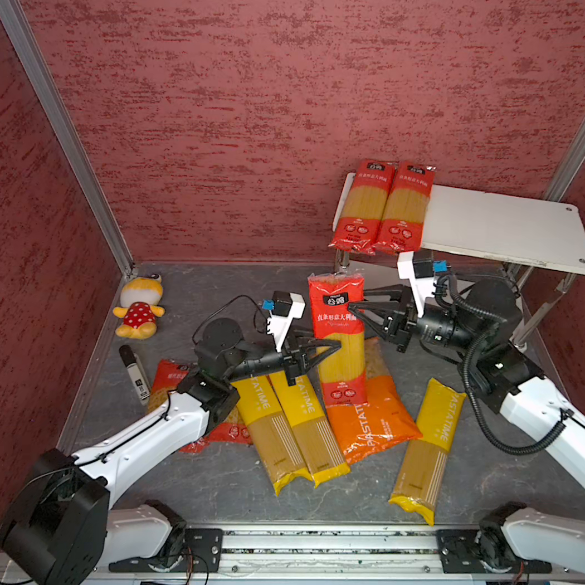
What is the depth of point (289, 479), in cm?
80.0
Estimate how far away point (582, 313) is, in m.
0.967
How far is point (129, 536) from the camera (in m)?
0.548
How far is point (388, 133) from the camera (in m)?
0.937
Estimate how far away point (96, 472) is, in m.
0.443
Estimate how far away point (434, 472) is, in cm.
82.2
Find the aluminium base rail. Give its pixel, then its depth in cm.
(280, 569), 74.2 cm
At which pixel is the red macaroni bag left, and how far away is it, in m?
(232, 429), 0.870 m
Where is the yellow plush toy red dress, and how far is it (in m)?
(140, 309), 1.044 m
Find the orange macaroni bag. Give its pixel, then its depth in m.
(383, 420), 0.882 m
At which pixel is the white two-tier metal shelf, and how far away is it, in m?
(512, 232), 1.327 m
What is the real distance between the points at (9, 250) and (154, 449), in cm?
53.3
